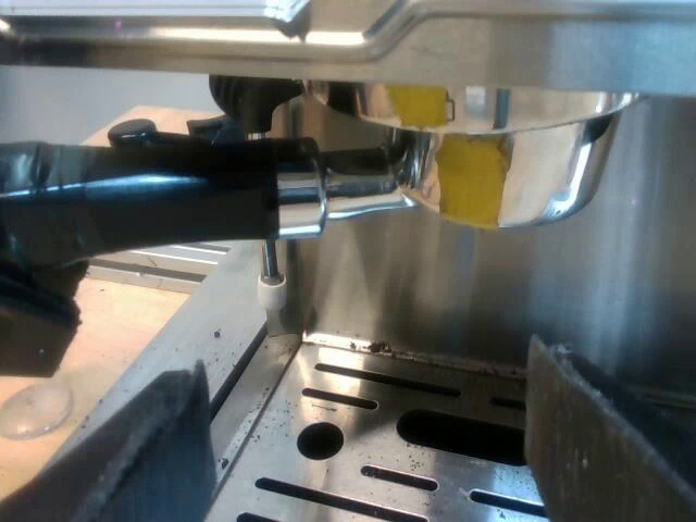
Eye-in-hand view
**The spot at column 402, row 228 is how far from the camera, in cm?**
From the lens, the spot at column 402, row 228 is about 27.2 cm away.

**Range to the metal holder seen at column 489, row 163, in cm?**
Relative to the camera, the metal holder seen at column 489, row 163 sits at a depth of 17.4 cm.

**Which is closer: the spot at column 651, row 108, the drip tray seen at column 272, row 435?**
Checking the spot at column 651, row 108 against the drip tray seen at column 272, row 435, the one with less depth is the spot at column 651, row 108.

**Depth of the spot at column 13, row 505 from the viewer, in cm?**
The spot at column 13, row 505 appears at a camera distance of 7.4 cm.

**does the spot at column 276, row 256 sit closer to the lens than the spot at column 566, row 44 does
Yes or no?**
No.

